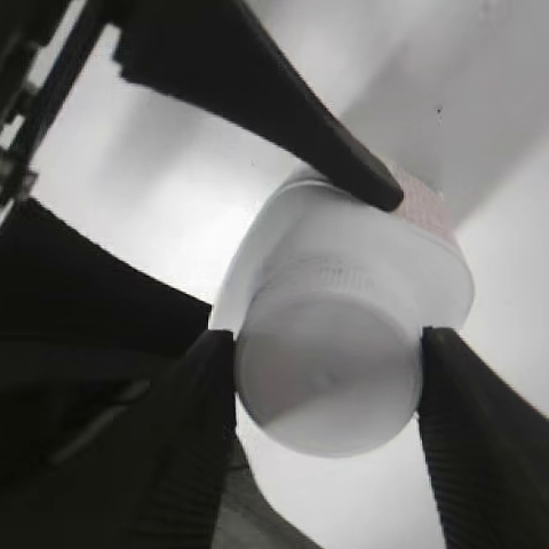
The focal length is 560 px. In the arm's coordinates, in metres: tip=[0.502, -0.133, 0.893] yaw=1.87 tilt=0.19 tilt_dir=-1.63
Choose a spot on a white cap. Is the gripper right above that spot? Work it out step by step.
White cap: pixel (324, 400)
Where the gripper would land: (330, 371)
Error right in the image ≈ 0.001 m
Error up in the image ≈ -0.001 m
Image right, in the arm's axes = (cos(yaw), sin(yaw)) = (cos(1.87), sin(1.87)) = (-0.295, 0.956)
Image up, in the arm's axes = (-sin(yaw), cos(yaw)) = (-0.956, -0.295)
Move = error right × image right + error up × image up = 0.001 × (-0.295, 0.956) + (-0.001) × (-0.956, -0.295) = (0.001, 0.001) m
Target = tip + move = (0.502, -0.133) + (0.001, 0.001) = (0.503, -0.132) m
Length of the move = √(0.001² + 0.001²) = 0.001 m
Lined up (within 0.02 m)? 0.001 < 0.02, so yes
